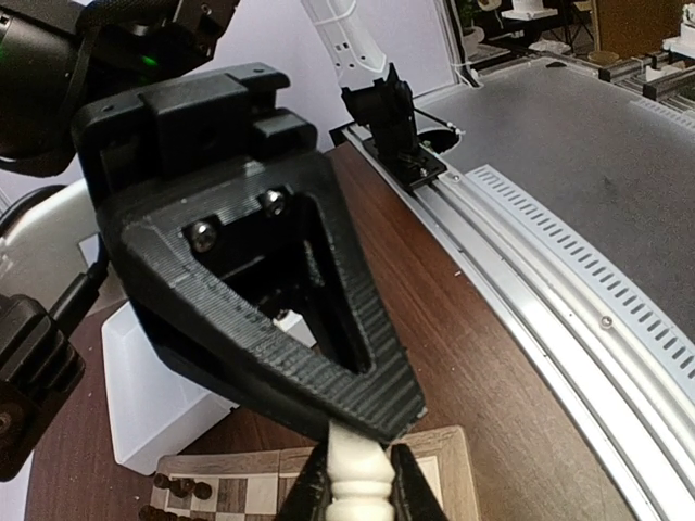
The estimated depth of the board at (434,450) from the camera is 0.228 m.
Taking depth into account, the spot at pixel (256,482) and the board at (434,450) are 0.141 m apart.
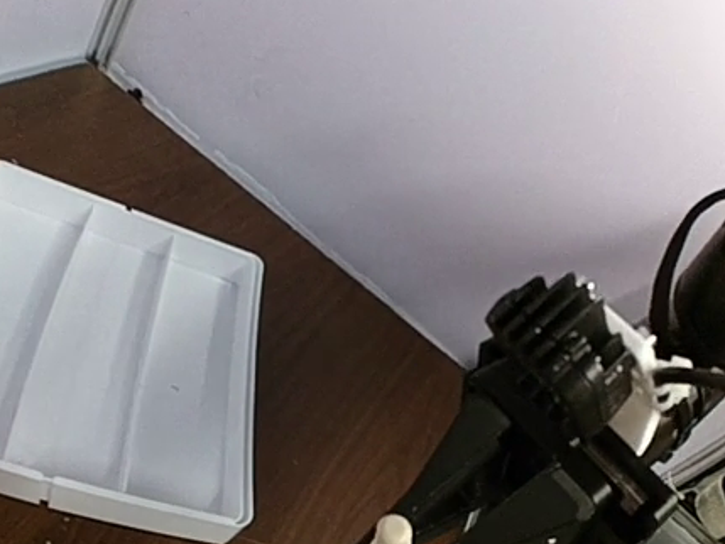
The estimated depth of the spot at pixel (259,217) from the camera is 0.656 m.
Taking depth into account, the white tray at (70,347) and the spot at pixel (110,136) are 0.304 m apart.
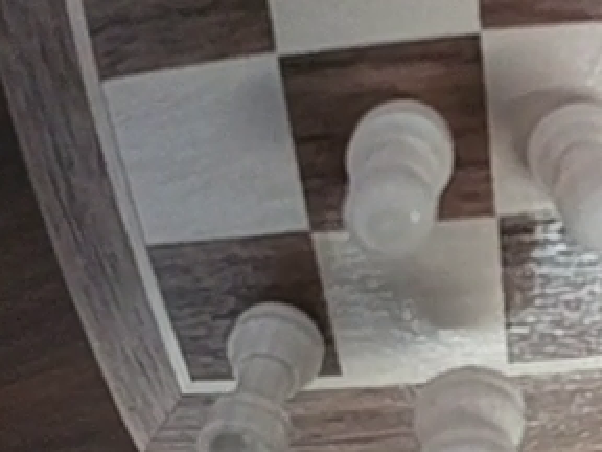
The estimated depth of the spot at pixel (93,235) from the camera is 0.126 m.
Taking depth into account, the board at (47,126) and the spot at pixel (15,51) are 0.014 m apart.
